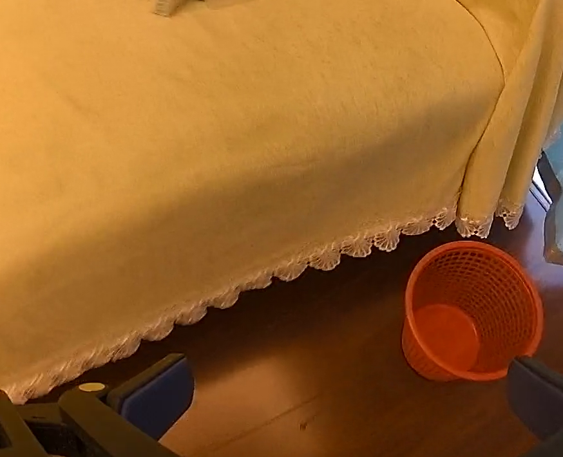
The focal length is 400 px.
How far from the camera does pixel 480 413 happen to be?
690 mm

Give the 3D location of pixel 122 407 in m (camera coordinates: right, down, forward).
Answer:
(-0.043, 0.044, 0.092)

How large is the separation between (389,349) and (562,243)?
1.535 ft

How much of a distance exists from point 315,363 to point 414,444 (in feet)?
0.829

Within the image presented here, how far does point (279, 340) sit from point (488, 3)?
0.691m

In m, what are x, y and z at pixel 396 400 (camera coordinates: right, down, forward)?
(0.213, 0.333, 0.716)

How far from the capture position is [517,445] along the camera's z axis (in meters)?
0.650

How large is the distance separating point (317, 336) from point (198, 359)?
241 mm

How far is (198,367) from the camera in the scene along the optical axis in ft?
2.493

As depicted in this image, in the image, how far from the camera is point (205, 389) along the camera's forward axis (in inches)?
29.20

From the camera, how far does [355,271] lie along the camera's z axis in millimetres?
820

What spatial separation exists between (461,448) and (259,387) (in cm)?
41.8

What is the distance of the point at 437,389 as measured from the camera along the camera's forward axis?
0.718 metres

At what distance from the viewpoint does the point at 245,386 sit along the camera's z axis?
742 millimetres

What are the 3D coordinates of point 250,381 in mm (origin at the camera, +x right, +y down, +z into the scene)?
(-68, 289, 746)

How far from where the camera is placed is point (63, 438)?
81 millimetres

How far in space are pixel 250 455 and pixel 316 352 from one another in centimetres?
24.2

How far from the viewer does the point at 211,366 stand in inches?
29.91
